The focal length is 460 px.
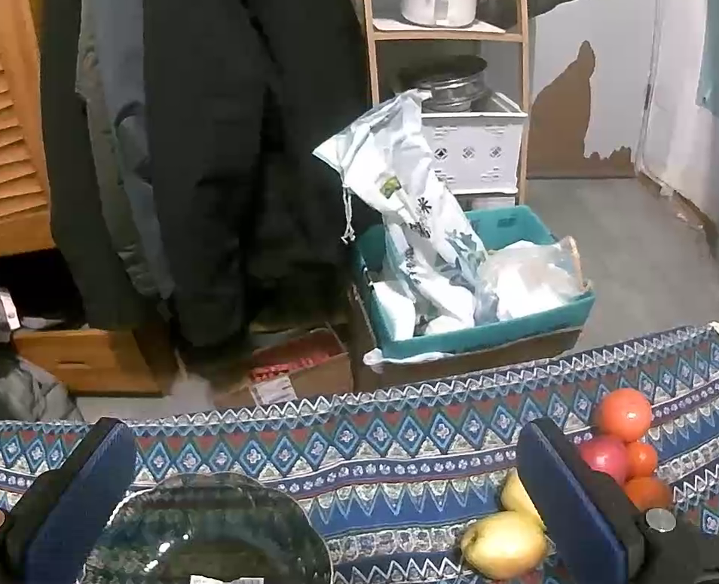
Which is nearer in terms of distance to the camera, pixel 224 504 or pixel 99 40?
pixel 224 504

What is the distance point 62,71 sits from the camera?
484mm

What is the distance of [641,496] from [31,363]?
44.60 inches

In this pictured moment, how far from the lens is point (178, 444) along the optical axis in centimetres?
47.1

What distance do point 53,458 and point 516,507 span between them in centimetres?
51.5

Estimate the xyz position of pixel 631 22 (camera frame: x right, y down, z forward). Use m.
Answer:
(1.084, -1.031, 1.340)

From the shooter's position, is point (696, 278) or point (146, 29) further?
point (696, 278)

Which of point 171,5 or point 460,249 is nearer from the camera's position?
point 171,5

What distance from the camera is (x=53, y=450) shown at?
0.446m

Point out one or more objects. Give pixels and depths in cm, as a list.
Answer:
- patterned tablecloth [402,450]: 46.3 cm
- yellow fruit [504,545]: 32.8 cm
- red apple [604,456]: 38.9 cm
- wooden shelf [450,37]: 72.0 cm

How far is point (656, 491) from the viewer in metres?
0.358

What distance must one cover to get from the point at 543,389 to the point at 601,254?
1059mm

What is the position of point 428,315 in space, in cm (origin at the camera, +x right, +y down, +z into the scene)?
(10.7, 3.6, 70.9)

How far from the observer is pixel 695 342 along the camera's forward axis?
1.745ft

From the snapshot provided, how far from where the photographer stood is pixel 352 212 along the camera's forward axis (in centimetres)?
65.0

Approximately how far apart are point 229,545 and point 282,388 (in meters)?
0.425

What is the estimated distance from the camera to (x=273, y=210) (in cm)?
70.0

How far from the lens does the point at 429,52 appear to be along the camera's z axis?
0.951 m
